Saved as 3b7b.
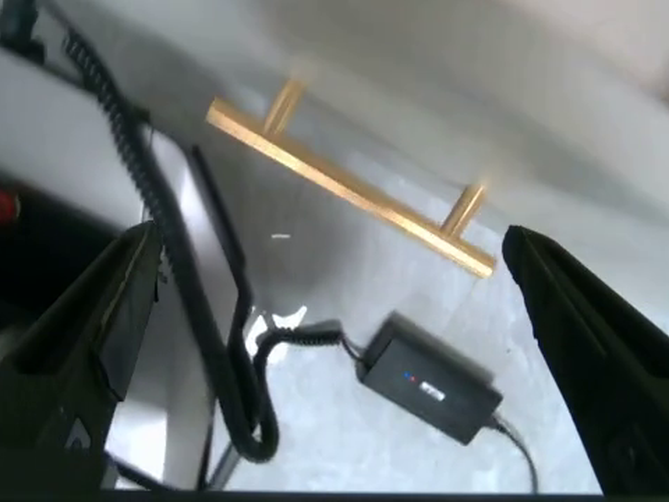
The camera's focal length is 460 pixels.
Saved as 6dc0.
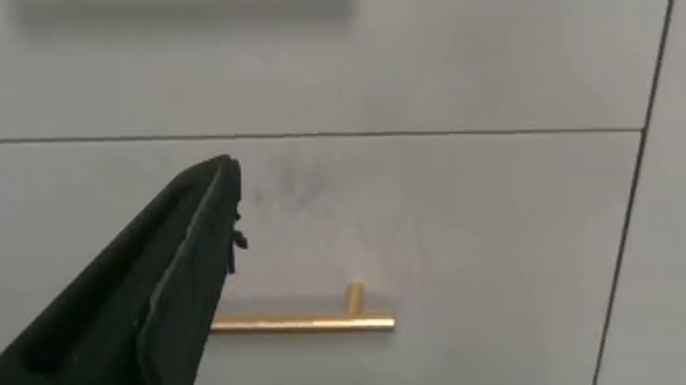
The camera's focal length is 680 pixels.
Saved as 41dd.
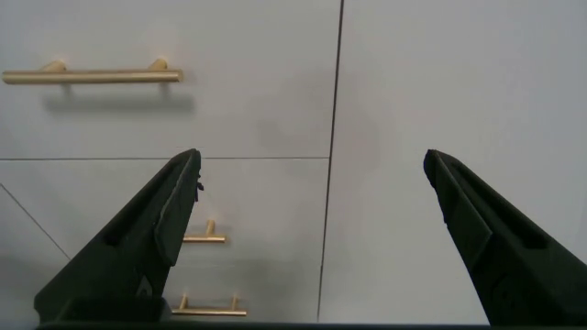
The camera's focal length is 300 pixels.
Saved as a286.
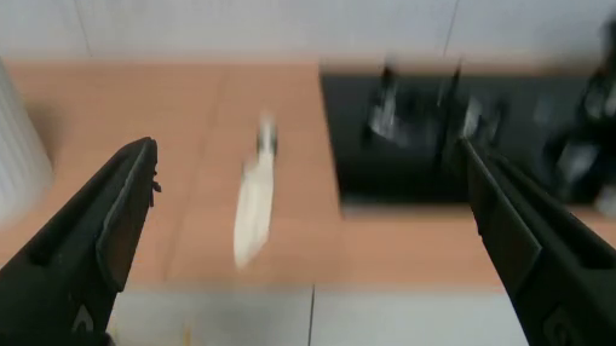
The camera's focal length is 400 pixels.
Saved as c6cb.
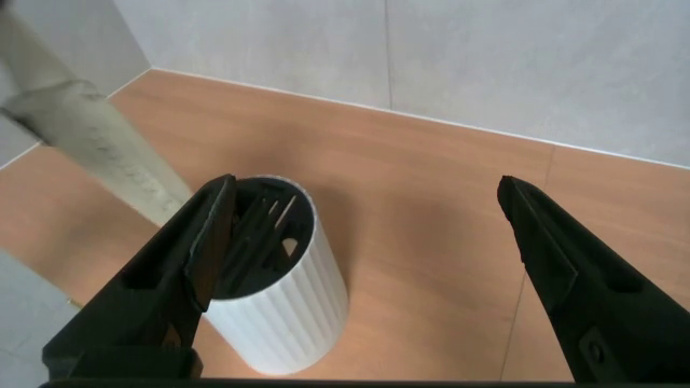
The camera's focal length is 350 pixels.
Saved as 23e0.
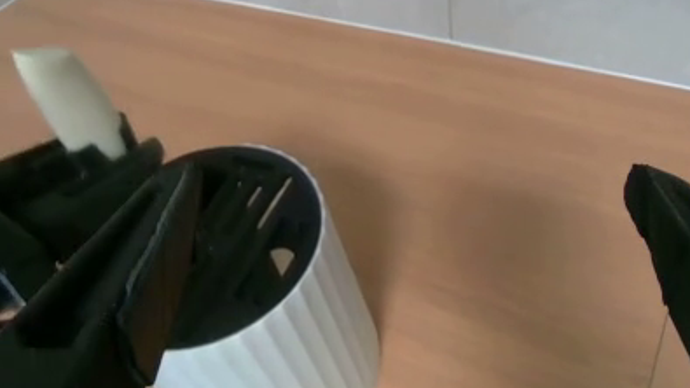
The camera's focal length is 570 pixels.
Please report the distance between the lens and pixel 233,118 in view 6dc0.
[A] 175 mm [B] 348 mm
B
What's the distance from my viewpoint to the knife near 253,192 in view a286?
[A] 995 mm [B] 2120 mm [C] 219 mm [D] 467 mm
D
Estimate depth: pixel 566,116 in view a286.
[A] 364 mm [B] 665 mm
B
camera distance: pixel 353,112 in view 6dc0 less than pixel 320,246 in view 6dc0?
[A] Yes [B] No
A
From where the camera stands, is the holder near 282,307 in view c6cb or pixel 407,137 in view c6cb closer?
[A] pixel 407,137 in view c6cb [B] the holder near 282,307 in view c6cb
B
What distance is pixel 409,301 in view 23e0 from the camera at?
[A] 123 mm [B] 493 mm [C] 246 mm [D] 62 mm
B
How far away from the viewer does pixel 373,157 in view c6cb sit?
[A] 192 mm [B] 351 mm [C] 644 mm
C
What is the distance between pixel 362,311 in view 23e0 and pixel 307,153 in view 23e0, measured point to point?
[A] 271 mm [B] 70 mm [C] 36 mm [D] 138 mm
A
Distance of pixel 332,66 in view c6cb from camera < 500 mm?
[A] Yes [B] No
B
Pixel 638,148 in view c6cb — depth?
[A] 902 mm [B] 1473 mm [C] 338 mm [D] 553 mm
D
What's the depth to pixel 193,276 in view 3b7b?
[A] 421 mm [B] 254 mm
A
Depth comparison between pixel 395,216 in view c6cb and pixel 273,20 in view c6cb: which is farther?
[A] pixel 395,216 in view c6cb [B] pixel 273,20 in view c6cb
B
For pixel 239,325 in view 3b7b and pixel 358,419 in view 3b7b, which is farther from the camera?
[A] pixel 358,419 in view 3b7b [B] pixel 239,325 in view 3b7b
A
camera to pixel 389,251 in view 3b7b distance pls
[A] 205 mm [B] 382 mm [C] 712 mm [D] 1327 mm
C
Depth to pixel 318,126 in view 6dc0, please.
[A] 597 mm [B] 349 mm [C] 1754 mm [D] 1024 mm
B
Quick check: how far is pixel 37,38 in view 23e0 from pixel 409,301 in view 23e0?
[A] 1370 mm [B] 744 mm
B
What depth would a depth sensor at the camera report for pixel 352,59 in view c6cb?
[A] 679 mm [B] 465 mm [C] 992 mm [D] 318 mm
A
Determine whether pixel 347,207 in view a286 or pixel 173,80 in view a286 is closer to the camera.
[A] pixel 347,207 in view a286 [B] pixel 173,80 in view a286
A
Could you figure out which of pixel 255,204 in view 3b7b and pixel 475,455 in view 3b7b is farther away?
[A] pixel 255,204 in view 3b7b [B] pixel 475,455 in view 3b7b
B
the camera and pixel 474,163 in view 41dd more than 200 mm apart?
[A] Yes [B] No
A
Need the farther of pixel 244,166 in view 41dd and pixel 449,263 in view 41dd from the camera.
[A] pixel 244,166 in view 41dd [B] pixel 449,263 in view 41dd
B
